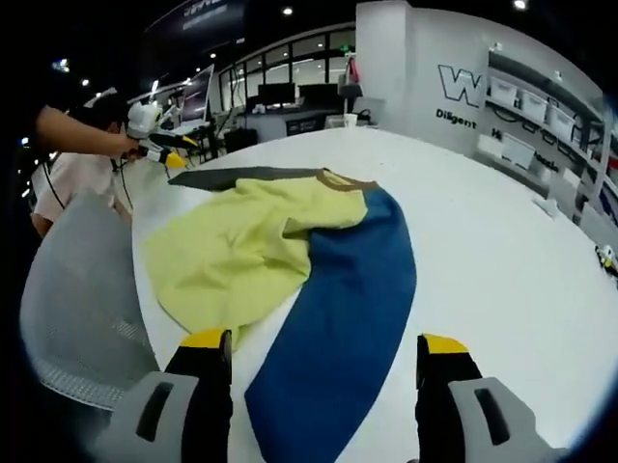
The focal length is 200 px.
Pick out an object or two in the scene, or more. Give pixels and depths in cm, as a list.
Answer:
- blue sleeve [348, 289]: 20.8 cm

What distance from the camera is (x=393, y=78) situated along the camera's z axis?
1.747m

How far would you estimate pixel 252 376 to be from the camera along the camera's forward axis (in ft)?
0.455

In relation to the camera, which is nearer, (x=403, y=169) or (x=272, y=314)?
(x=272, y=314)

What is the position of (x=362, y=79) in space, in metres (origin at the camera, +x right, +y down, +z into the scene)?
(0.543, -2.086, 1.986)

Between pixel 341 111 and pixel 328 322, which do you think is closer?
pixel 328 322

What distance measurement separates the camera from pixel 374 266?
9.17 inches

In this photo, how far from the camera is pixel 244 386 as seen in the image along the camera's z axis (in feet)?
0.431

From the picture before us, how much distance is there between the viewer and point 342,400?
12.4 cm

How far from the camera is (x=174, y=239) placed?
275mm

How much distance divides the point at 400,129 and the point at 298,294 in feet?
8.656

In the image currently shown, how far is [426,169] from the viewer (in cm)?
51.6

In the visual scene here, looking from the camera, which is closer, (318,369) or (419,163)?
(318,369)

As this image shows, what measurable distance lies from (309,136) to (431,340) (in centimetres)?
86.5

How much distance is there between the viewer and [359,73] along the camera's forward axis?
6.404 feet

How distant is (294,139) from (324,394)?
32.31 inches

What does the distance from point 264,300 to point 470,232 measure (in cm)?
34.1

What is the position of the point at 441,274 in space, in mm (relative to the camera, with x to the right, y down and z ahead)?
(152, 42, 223)
